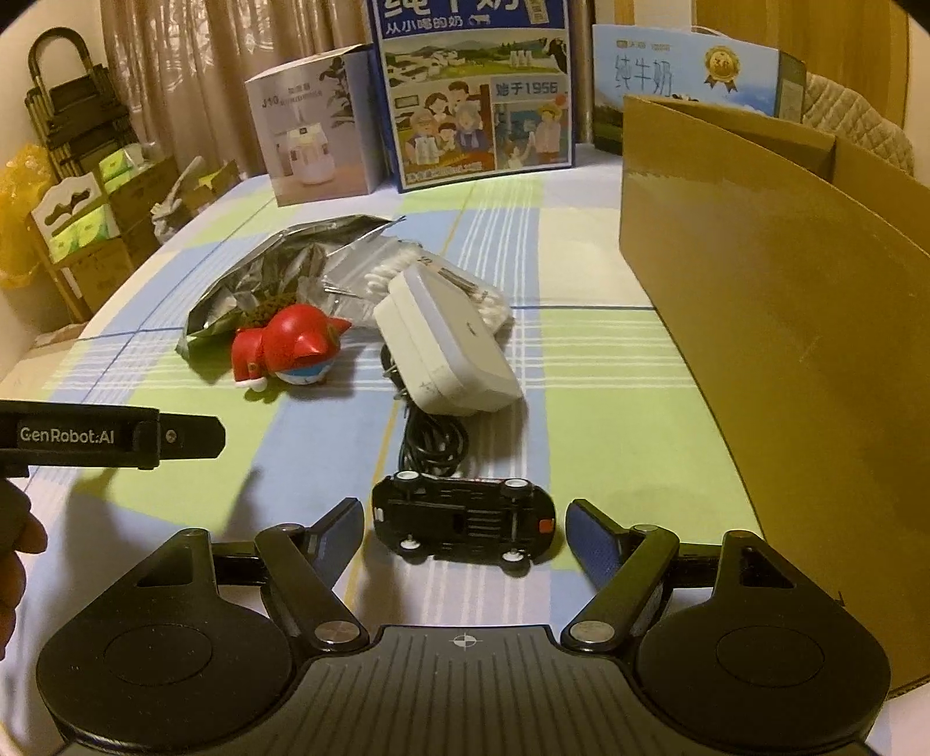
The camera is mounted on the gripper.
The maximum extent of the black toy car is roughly sixty-six millimetres.
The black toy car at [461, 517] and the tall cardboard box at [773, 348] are one hundred thirty-three millimetres apart.
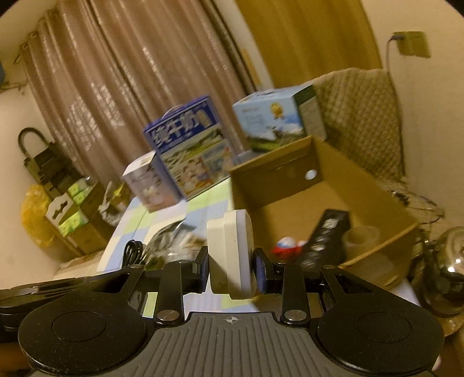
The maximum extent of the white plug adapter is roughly fifty-five millimetres.
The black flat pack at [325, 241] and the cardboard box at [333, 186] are two hundred twenty-four millimetres apart.
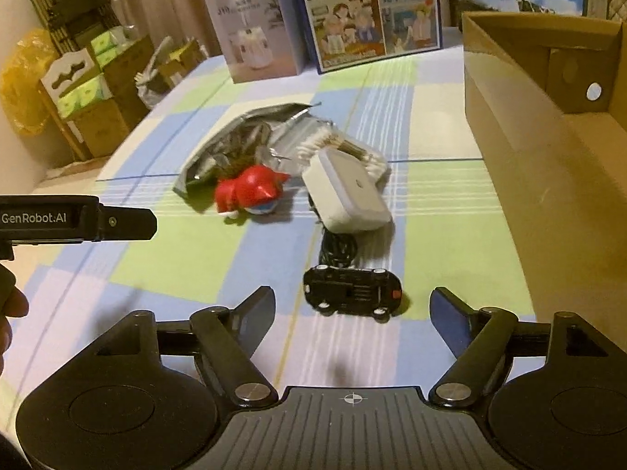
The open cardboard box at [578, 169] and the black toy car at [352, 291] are one hundred fifty-five millimetres apart.
